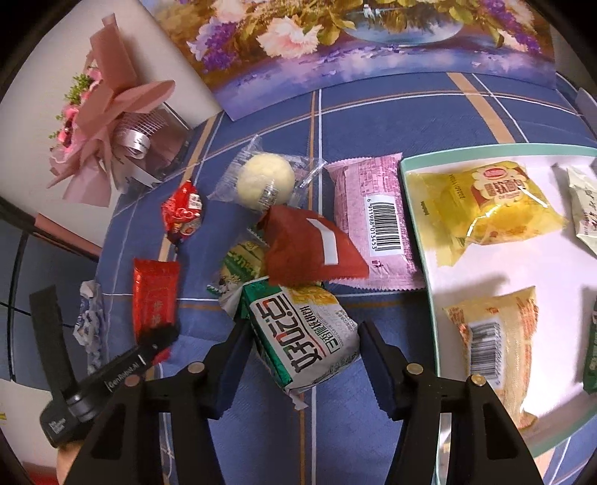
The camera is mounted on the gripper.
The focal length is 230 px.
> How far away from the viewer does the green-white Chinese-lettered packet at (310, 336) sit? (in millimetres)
Approximately 91 mm.
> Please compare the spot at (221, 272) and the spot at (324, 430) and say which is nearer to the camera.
Should be the spot at (324, 430).
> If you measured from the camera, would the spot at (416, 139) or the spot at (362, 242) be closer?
The spot at (362, 242).
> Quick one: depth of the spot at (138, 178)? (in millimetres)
The camera is 308 mm from the spot at (138, 178).
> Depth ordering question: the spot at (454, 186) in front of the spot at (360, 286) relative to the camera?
yes
